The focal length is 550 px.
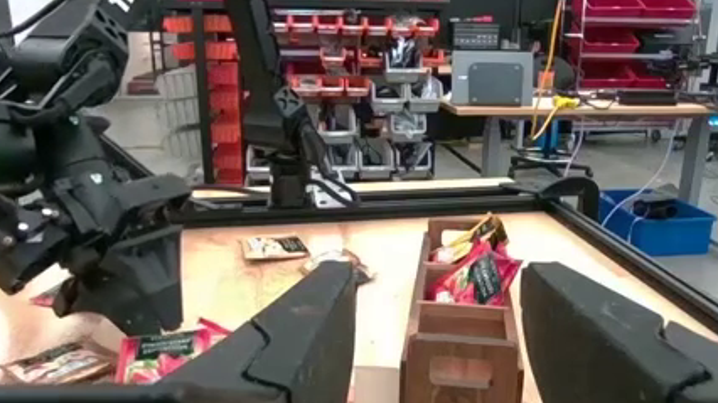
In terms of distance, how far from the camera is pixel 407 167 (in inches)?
84.92

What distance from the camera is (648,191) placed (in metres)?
2.982

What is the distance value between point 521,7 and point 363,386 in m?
4.119

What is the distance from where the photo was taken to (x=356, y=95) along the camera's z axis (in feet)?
6.758

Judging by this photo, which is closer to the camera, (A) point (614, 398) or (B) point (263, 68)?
(A) point (614, 398)

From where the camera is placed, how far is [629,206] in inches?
114.55

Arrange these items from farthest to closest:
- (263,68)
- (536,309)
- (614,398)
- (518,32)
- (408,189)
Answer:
(518,32) > (408,189) > (263,68) > (536,309) > (614,398)

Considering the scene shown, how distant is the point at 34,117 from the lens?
40.7cm

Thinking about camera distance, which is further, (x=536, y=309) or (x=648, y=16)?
(x=648, y=16)

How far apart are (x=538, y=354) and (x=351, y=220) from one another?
677mm

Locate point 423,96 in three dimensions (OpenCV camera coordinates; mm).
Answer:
(257, -413, 2121)

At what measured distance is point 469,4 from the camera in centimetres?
399.6

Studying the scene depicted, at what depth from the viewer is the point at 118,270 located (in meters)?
0.408

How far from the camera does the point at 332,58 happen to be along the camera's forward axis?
2.059m

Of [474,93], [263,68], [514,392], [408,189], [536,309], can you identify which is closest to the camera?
[536,309]

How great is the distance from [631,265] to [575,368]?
61.4 cm

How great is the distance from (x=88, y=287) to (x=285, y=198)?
33.1 cm

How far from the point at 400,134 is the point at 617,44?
2.106 m

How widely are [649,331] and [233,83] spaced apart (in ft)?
8.207

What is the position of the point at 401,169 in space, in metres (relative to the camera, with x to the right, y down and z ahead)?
(0.172, -0.128, 2.144)

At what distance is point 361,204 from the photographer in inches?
30.63

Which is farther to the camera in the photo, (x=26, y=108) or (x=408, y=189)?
(x=408, y=189)

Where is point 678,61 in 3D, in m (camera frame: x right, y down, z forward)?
(2.031, -0.890, 3.314)
